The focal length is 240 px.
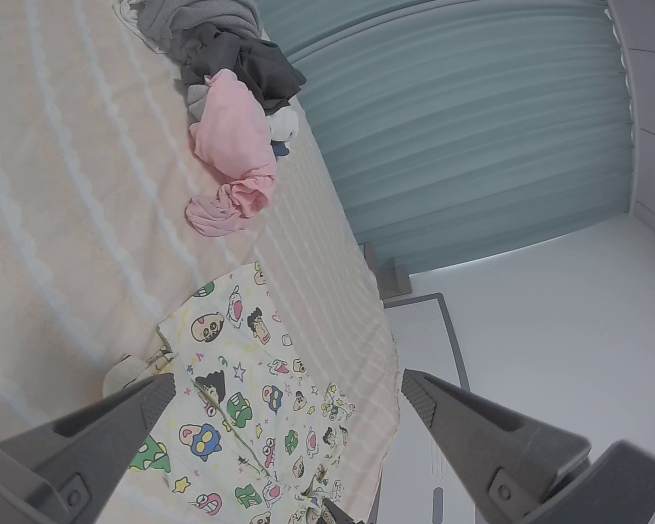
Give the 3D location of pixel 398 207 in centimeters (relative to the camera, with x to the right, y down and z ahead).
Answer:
(49.2, -37.1, 163.9)

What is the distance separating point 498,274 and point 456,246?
378 mm

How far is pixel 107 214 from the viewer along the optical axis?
0.575 ft

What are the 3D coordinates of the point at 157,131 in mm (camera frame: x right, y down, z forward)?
(-225, -181, 250)

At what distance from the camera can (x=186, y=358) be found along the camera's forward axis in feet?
0.75

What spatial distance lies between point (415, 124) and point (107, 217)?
1.57m

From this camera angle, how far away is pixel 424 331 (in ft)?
4.72

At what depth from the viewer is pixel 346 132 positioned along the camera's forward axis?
1.38 meters

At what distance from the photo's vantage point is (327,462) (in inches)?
18.06

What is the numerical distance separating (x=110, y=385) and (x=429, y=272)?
203.5 centimetres

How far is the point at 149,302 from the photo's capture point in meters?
0.20

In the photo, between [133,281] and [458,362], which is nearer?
[133,281]

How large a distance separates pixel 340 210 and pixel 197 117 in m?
1.03

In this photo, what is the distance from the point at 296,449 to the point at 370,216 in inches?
60.03

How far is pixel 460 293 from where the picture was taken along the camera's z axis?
1595 mm

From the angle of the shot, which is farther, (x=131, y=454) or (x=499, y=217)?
(x=499, y=217)

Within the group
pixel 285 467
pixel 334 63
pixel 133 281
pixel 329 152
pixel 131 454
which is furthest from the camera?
pixel 329 152

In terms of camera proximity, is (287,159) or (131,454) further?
(287,159)

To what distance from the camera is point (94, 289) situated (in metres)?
0.15

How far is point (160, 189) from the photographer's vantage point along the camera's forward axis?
24.6 centimetres

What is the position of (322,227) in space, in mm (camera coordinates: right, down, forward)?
(-18, -128, 882)

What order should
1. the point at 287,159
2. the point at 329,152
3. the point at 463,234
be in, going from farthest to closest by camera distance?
the point at 463,234 > the point at 329,152 > the point at 287,159

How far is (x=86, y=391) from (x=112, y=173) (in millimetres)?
219
